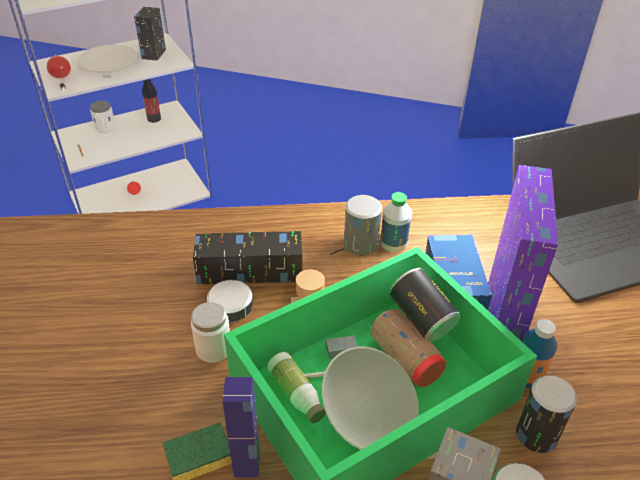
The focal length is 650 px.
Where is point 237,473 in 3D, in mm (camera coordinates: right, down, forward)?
(-125, 355, 992)

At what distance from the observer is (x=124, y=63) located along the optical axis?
248.7 centimetres

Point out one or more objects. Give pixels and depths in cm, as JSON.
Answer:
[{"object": "bottle", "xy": [296, 386], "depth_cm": 107.1}, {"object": "laptop", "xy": [591, 202], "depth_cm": 146.5}]

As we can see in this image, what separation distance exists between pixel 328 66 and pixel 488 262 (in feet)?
8.131

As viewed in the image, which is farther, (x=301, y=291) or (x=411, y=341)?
(x=301, y=291)

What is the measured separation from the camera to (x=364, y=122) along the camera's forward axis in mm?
3409

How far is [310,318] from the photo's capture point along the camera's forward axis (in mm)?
1141

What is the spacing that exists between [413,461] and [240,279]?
497mm

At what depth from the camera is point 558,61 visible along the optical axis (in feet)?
10.029

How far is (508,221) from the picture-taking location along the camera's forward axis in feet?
3.779

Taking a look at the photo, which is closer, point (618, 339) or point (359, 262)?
point (618, 339)

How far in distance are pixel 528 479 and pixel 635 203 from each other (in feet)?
2.630

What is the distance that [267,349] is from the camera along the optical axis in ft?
3.690

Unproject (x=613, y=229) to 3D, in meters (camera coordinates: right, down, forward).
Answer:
(0.641, -0.023, 1.426)

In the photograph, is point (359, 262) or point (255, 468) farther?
point (359, 262)

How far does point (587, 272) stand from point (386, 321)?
46.9 centimetres

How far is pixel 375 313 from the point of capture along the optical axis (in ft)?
4.099

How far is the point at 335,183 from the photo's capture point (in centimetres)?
301.5
